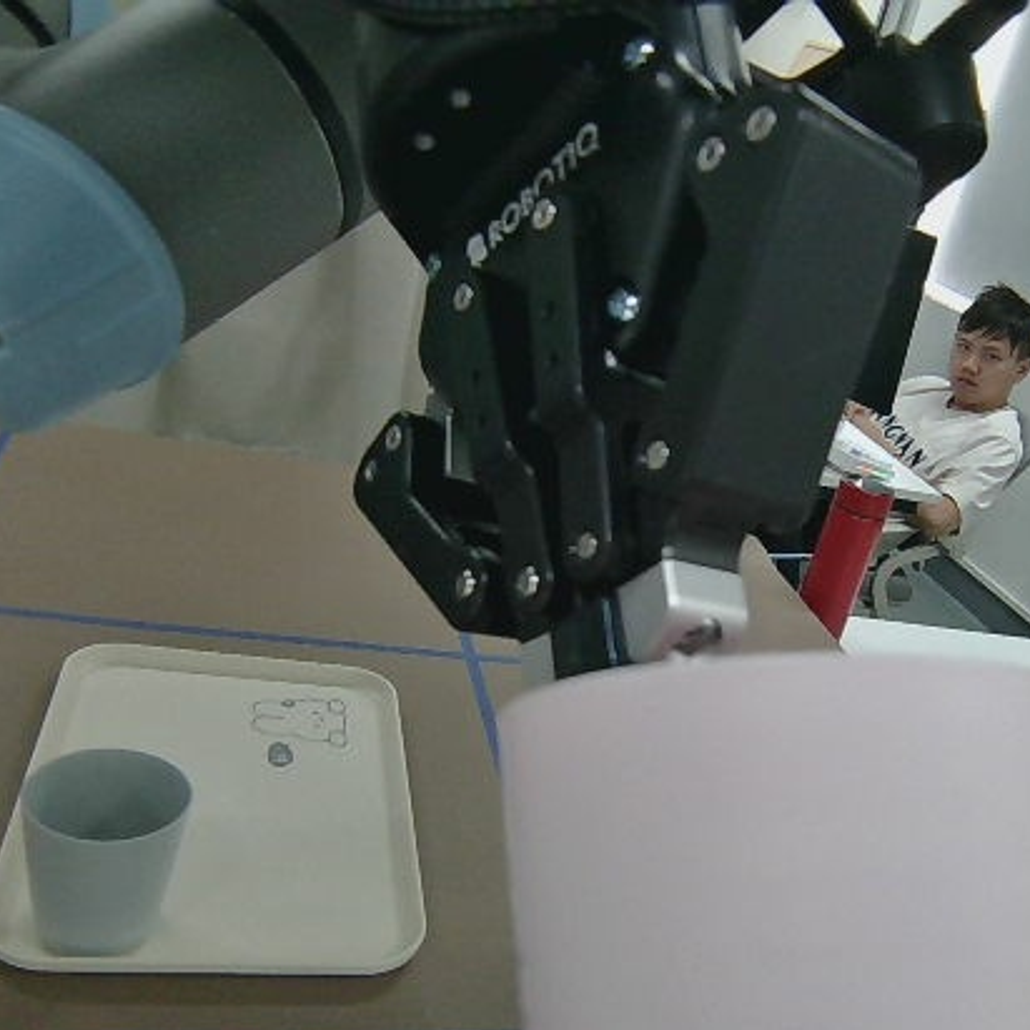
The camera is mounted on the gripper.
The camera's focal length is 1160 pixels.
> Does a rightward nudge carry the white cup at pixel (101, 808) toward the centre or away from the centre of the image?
toward the centre
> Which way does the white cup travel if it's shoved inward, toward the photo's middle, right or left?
right
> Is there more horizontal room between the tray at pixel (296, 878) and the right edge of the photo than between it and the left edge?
yes
